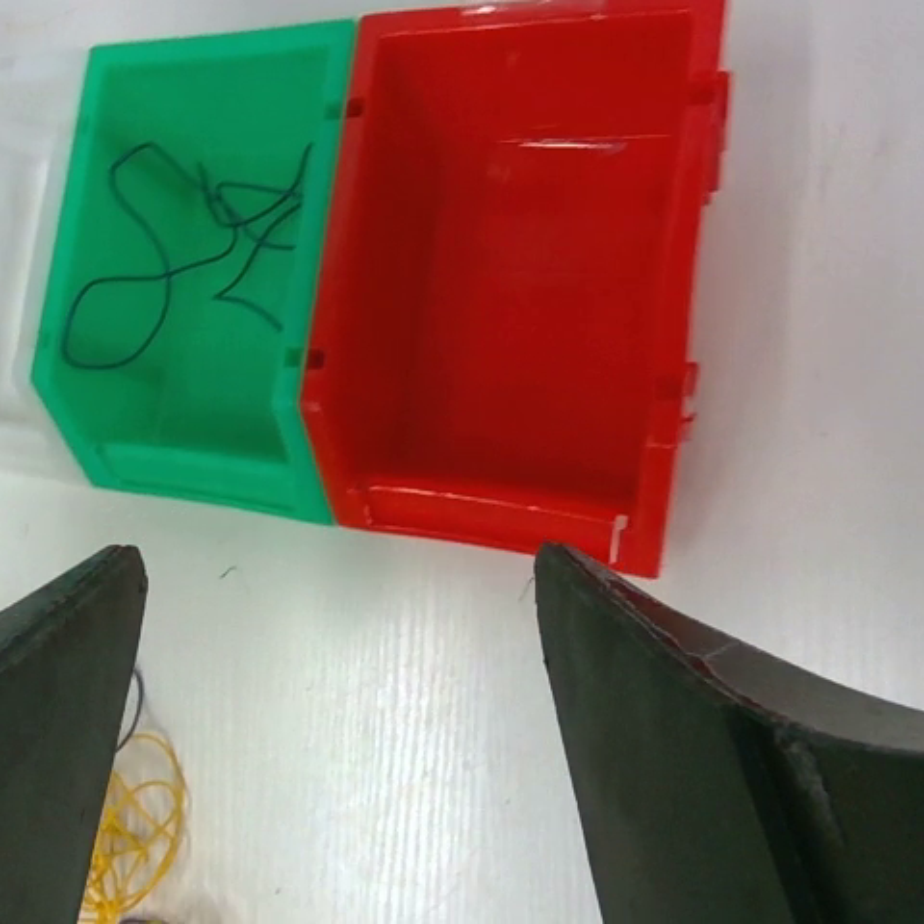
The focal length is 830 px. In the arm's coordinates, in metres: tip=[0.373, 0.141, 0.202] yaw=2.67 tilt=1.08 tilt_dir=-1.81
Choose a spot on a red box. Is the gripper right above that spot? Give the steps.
Red box: at (497, 384)
Going straight down, the gripper lands at: (534, 573)
Gap right in the image ~ -0.012 m
Gap up in the image ~ 0.076 m
Image right, in the arm's axes = (cos(yaw), sin(yaw)) = (cos(2.67), sin(2.67)) = (-0.891, 0.454)
Image up, in the arm's axes = (-sin(yaw), cos(yaw)) = (-0.454, -0.891)
Move = gap right * image right + gap up * image up = -0.012 * (-0.891, 0.454) + 0.076 * (-0.454, -0.891) = (-0.024, -0.073) m
Goal = tip + move = (0.373, 0.141) + (-0.024, -0.073) = (0.349, 0.068) m
Length of the move = sqrt((-0.024)**2 + (-0.073)**2) = 0.077 m
Lined up (within 0.02 m)? 0.077 >= 0.02, so no
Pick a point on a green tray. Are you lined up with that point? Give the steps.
Green tray: at (206, 133)
Going straight down, the gripper lands at: (534, 573)
Gap right in the image ~ -0.129 m
Gap up in the image ~ 0.191 m
Image right, in the arm's axes = (cos(yaw), sin(yaw)) = (cos(2.67), sin(2.67)) = (-0.891, 0.454)
Image up, in the arm's axes = (-sin(yaw), cos(yaw)) = (-0.454, -0.891)
Move = gap right * image right + gap up * image up = -0.129 * (-0.891, 0.454) + 0.191 * (-0.454, -0.891) = (0.028, -0.229) m
Goal = tip + move = (0.373, 0.141) + (0.028, -0.229) = (0.401, -0.088) m
Length of the move = sqrt(0.028**2 + (-0.229)**2) = 0.231 m
Lined up (within 0.02 m)? 0.231 >= 0.02, so no
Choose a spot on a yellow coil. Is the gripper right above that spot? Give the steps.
Yellow coil: at (145, 807)
Going straight down, the gripper lands at: (534, 573)
Gap right in the image ~ -0.181 m
Gap up in the image ~ -0.106 m
Image right, in the arm's axes = (cos(yaw), sin(yaw)) = (cos(2.67), sin(2.67)) = (-0.891, 0.454)
Image up, in the arm's axes = (-sin(yaw), cos(yaw)) = (-0.454, -0.891)
Move = gap right * image right + gap up * image up = -0.181 * (-0.891, 0.454) + (-0.106) * (-0.454, -0.891) = (0.209, 0.012) m
Goal = tip + move = (0.373, 0.141) + (0.209, 0.012) = (0.582, 0.153) m
Length of the move = sqrt(0.209**2 + 0.012**2) = 0.209 m
Lined up (within 0.02 m)? 0.209 >= 0.02, so no
